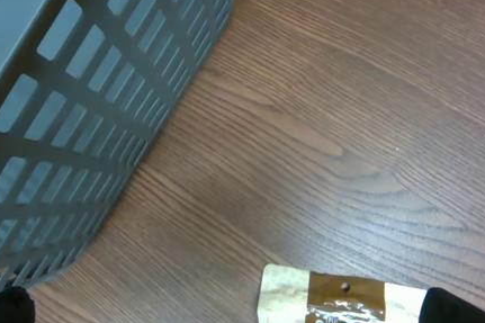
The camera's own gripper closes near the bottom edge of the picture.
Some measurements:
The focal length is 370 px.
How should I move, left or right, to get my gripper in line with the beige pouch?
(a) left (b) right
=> (b) right
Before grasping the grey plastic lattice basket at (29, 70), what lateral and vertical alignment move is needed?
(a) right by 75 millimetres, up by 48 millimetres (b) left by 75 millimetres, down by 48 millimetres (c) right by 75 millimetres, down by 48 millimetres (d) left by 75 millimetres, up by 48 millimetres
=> (d) left by 75 millimetres, up by 48 millimetres
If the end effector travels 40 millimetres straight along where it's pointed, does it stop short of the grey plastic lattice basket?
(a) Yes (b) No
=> (a) Yes
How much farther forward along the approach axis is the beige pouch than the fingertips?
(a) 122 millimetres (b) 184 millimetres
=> (b) 184 millimetres
